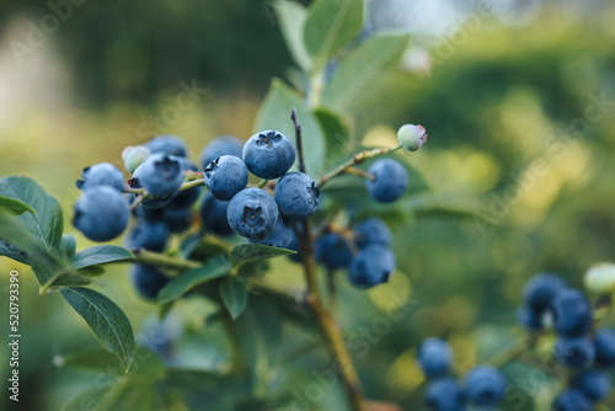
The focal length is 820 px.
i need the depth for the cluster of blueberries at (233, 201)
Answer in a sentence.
The camera's distance to the cluster of blueberries at (233, 201) comes out to 9.0in.
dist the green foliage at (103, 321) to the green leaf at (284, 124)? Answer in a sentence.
Measured in 3D, the distance from the green foliage at (103, 321) to the green leaf at (284, 124) is 4.0in.
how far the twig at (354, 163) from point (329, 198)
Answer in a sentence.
The distance separating the twig at (354, 163) and point (329, 198) is roughly 2.2in.
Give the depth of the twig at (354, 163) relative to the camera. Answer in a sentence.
In camera coordinates, the twig at (354, 163) has a depth of 9.8in.
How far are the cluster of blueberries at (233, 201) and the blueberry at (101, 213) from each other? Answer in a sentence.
Measured point to point, the cluster of blueberries at (233, 201) and the blueberry at (101, 213) are 1.4in apart.
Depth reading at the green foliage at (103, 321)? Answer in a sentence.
From the lens, the green foliage at (103, 321) is about 9.0in away.
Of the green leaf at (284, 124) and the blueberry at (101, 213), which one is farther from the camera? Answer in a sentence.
Between the blueberry at (101, 213) and the green leaf at (284, 124), the one lying at greater depth is the green leaf.
